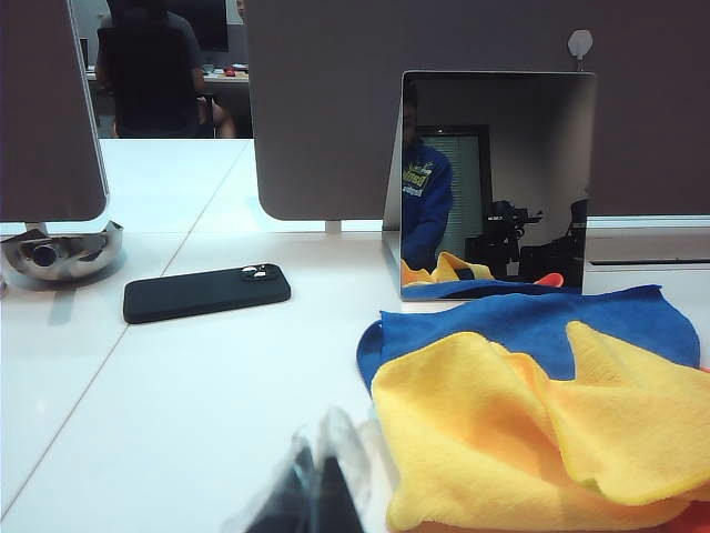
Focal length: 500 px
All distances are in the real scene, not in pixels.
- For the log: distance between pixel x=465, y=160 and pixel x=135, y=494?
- My estimate is 40.7 cm.
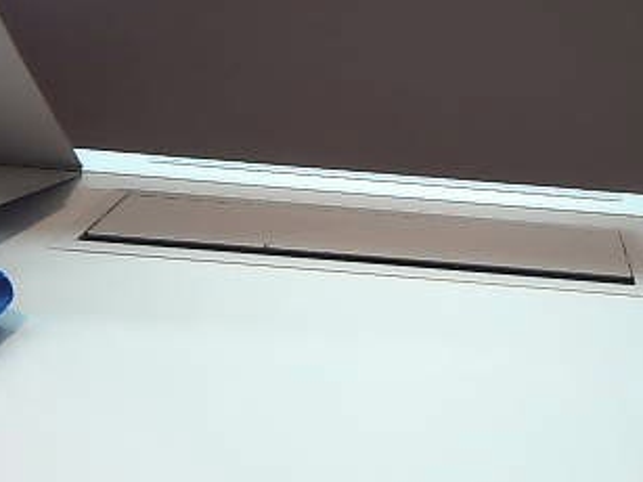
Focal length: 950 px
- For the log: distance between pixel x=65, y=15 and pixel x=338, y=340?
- My estimate is 35.6 cm.
